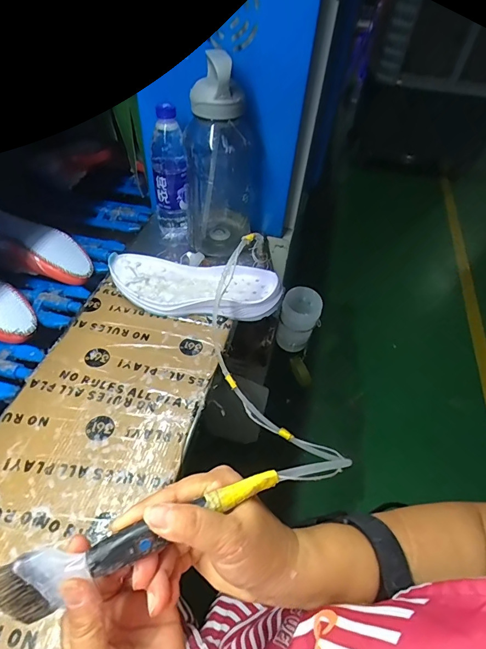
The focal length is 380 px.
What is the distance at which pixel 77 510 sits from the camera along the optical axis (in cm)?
42.1

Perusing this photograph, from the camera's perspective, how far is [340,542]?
10.52 inches

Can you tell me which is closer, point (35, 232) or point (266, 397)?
point (35, 232)

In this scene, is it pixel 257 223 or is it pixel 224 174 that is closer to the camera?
pixel 224 174

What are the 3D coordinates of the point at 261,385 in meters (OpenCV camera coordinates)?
(0.056, 0.186, 1.180)

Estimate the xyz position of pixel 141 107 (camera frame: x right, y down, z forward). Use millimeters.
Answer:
(-174, -373, 662)

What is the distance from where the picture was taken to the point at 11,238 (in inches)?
26.37

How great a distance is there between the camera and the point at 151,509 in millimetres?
226

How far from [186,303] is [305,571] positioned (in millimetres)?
420

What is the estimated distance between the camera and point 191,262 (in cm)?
70.9

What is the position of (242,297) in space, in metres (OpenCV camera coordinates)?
(-0.001, -0.044, 0.617)

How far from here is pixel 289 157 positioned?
66.8cm

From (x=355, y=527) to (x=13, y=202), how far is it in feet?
3.176

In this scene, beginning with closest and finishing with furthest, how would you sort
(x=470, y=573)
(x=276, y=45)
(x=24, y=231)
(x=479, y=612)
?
1. (x=479, y=612)
2. (x=470, y=573)
3. (x=276, y=45)
4. (x=24, y=231)

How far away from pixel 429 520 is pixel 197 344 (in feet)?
1.233

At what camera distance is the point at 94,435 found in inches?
18.75

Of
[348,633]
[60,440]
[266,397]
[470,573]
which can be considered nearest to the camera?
[348,633]

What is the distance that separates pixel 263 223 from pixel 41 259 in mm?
417

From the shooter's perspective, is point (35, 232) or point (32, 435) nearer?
point (32, 435)

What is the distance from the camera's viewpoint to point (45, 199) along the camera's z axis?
0.911 metres

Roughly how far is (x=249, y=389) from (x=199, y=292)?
1.794 ft

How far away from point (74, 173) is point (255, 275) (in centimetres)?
54.1

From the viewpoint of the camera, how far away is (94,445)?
46.8 cm
